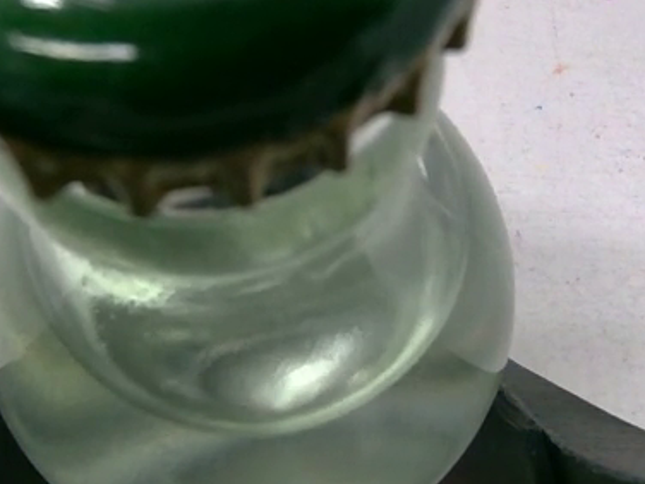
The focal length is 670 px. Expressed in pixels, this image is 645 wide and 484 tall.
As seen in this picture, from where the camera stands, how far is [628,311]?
0.673ft

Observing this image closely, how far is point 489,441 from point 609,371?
0.385 ft

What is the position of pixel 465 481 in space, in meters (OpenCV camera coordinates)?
(0.023, 0.039, 0.109)

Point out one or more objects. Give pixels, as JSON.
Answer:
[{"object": "clear glass bottle", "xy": [242, 342]}]

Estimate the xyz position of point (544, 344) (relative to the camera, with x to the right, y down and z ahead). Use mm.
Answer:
(65, 30, 198)

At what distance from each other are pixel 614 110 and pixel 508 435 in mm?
179

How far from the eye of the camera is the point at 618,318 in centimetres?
20.4

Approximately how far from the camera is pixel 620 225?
0.708ft

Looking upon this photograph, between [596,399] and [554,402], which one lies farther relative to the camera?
[596,399]

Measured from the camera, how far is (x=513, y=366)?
109 millimetres

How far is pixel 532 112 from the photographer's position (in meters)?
0.228

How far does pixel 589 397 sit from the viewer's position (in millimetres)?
194

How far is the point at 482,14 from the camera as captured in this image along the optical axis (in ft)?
0.791

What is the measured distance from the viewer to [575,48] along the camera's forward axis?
0.790 feet

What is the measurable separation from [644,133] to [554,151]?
0.113 feet
